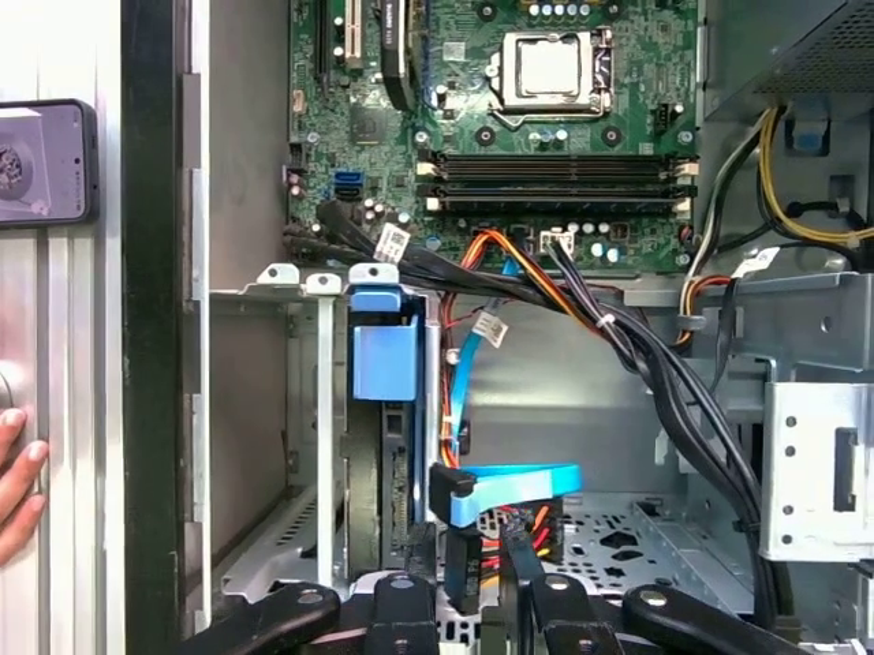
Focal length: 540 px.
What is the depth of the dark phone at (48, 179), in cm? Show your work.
Real size ≈ 7.9 cm
Edges: (46, 99), (50, 223)
Size in pixels = √((50 − 46)² + (223 − 99)²) = 124 px
Depth = focal length × real size / size in pixels = 540 × 7.9 / 124 = 34.4 cm
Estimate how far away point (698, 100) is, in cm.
32.5
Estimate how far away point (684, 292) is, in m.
0.308
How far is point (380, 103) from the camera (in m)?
0.327
